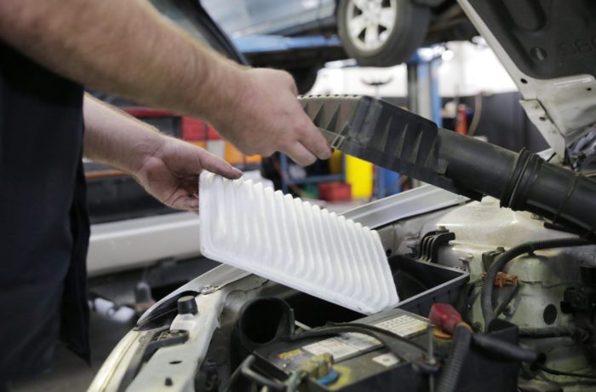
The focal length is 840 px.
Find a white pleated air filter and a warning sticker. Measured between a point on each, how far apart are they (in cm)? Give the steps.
White pleated air filter: pixel (295, 243), depth ≈ 106.5 cm
Warning sticker: pixel (365, 341), depth ≈ 95.4 cm
Offset across the image ≈ 13.2 cm
Depth offset = 106.5 - 95.4 = 11.1 cm
Straight-line distance = sqrt(offset across the image^2 + depth offset^2) = sqrt(13.2^2 + 11.1^2) = 17.2 cm
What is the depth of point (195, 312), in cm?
107.7
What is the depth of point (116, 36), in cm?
81.2
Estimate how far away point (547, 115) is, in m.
1.286
